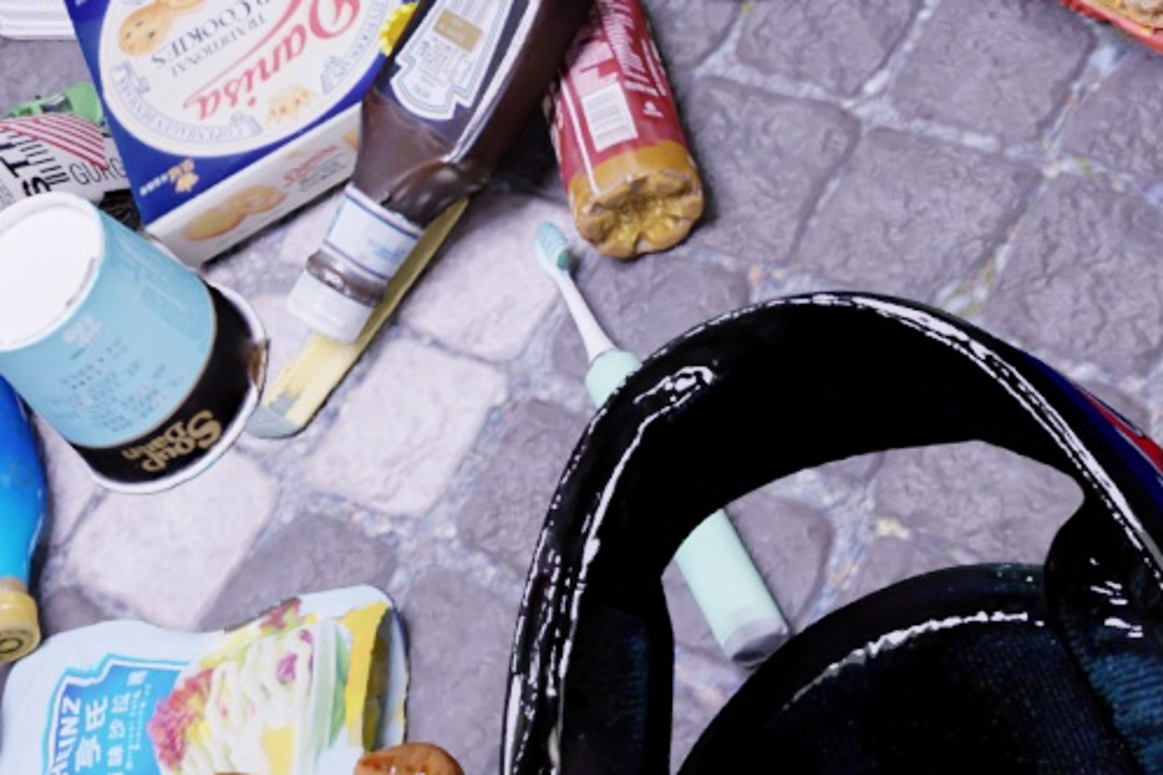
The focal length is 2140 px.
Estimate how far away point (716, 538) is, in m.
0.858
